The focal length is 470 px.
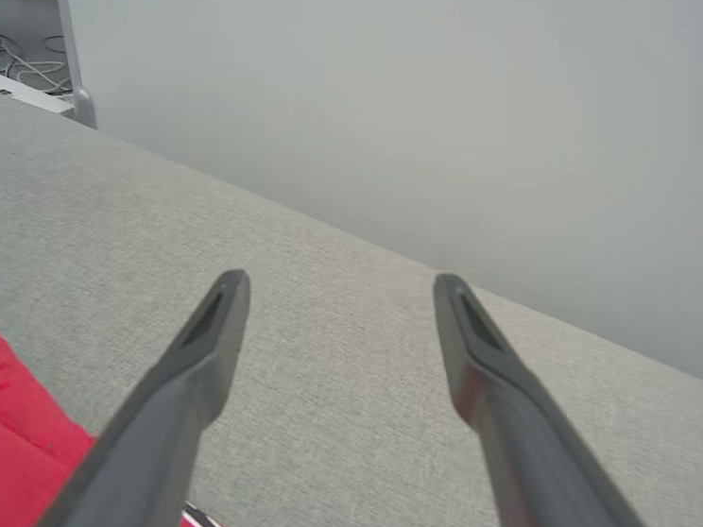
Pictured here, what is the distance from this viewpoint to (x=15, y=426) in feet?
0.762

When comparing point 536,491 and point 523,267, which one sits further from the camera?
point 523,267

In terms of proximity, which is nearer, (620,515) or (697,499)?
(620,515)

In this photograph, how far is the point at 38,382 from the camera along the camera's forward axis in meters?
0.248

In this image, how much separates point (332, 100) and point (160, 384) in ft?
1.880

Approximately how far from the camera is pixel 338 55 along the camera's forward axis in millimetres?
560

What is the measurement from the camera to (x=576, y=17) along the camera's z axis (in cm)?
43.8

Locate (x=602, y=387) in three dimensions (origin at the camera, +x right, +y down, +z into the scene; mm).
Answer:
(199, 99, 386)

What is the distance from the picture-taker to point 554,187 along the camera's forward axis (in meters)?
0.539

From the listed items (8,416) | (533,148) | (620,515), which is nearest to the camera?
(620,515)

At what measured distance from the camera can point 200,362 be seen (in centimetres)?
8.3

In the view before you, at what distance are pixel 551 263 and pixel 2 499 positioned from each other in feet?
1.881

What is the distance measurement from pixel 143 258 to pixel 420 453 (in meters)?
0.250

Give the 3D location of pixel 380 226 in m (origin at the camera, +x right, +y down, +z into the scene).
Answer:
(0.041, -0.054, 0.676)

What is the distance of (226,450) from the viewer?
0.267m

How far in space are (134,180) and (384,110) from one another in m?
0.307

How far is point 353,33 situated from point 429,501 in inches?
19.22

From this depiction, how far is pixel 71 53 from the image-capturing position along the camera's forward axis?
2.551ft

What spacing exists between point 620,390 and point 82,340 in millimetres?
405

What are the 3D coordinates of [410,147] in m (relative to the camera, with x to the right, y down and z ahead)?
(0.074, -0.146, 0.588)

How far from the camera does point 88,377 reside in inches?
10.94

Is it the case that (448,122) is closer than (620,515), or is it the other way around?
(620,515)

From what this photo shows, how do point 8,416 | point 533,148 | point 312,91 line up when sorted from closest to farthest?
point 8,416 < point 533,148 < point 312,91
